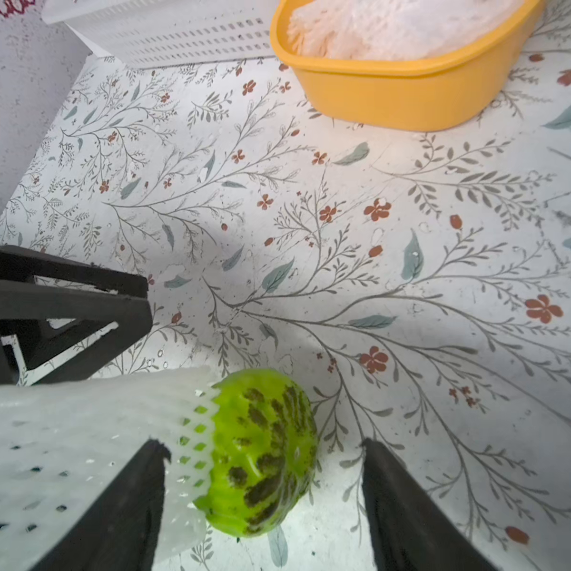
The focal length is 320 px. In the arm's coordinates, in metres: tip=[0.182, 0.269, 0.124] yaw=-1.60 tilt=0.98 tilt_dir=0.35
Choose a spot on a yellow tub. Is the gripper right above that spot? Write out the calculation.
Yellow tub: at (430, 93)
Going straight down, the gripper lands at: (357, 447)
Offset right in the picture ≈ 0.074 m
Offset up in the picture ≈ 0.176 m
Picture right, in the arm's axes = (cos(yaw), sin(yaw)) = (cos(-1.60), sin(-1.60)) = (-0.029, -1.000)
Picture up, in the arm's axes = (-sin(yaw), cos(yaw)) = (1.000, -0.029)
Move = offset right × picture right + offset up × picture up = 0.074 × (-0.029, -1.000) + 0.176 × (1.000, -0.029) = (0.174, -0.079) m
New position = tip + move = (0.182, 0.269) + (0.174, -0.079) = (0.356, 0.190) m
Distance to move = √(0.174² + (-0.079)²) = 0.191 m
Lined up (within 0.02 m)? 0.191 ≥ 0.02, so no
